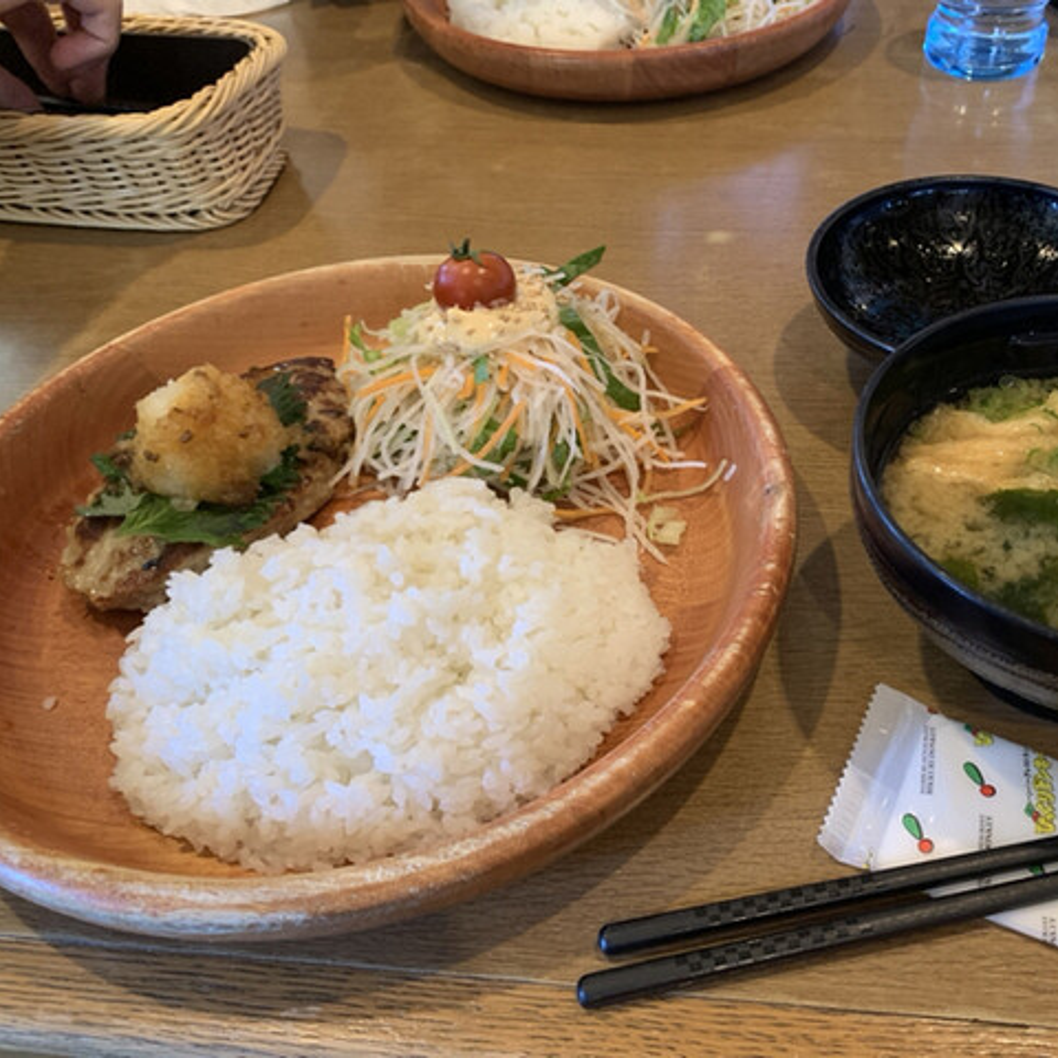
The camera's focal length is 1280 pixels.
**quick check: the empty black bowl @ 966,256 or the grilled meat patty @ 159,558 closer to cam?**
grilled meat patty

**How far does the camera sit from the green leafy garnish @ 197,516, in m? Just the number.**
0.415

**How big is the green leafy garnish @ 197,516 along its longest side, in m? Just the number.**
0.071

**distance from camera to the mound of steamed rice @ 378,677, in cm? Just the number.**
36.2

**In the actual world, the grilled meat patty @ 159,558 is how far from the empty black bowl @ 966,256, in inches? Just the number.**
12.0

